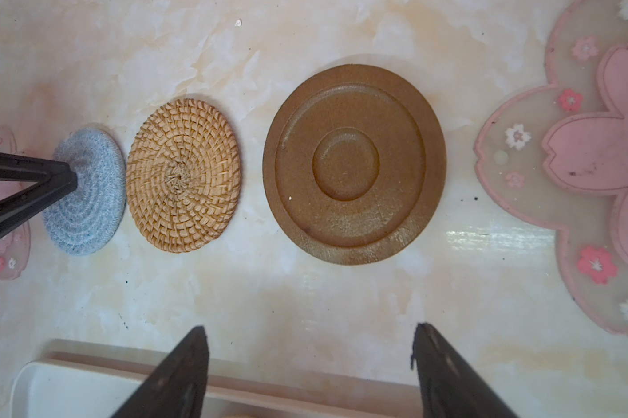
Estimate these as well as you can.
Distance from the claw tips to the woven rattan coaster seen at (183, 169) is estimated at 0.166 metres.
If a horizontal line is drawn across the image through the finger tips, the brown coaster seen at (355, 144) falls above it.
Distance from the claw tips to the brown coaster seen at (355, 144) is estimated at 0.109 metres.
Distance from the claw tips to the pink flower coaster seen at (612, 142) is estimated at 0.163 metres.
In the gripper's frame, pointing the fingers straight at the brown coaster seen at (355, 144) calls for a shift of 0.027 metres right and 0.026 metres up.
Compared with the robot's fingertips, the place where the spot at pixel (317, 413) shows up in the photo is lower.
